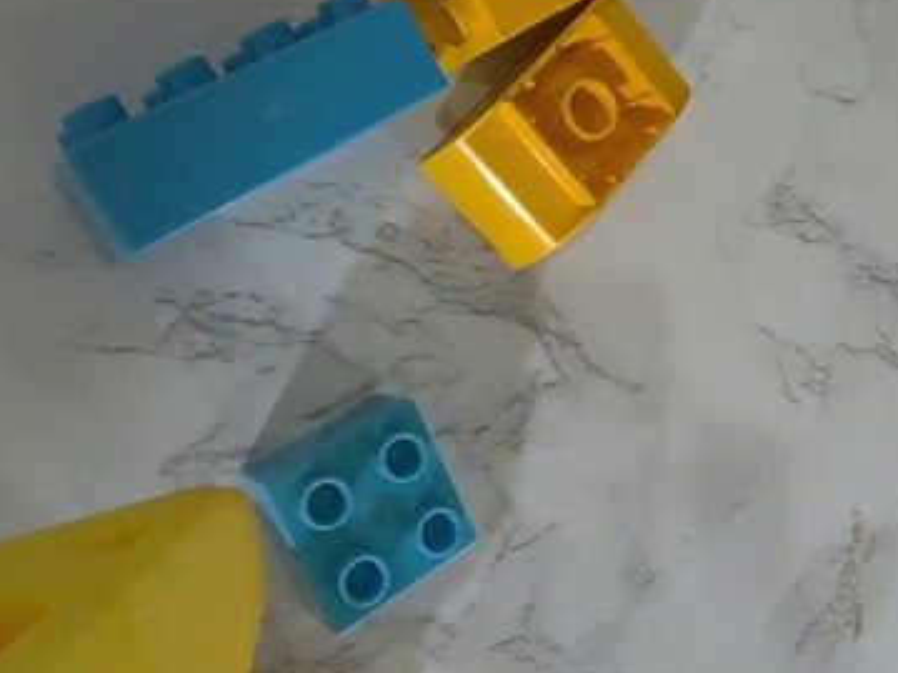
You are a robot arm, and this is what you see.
Should a centred tool travel towards or away from the right side of the frame to grab the long blue lego seen at <303, 86>? away from
Scrolling through this picture from its lower end, which of the long blue lego seen at <303, 86> or the small blue lego seen at <358, 499> do you come across first? the small blue lego
In top-left-origin pixel coordinates, would checking whether the y of the small blue lego seen at <358, 499> is below the y of the long blue lego seen at <303, 86> numerically return true? no
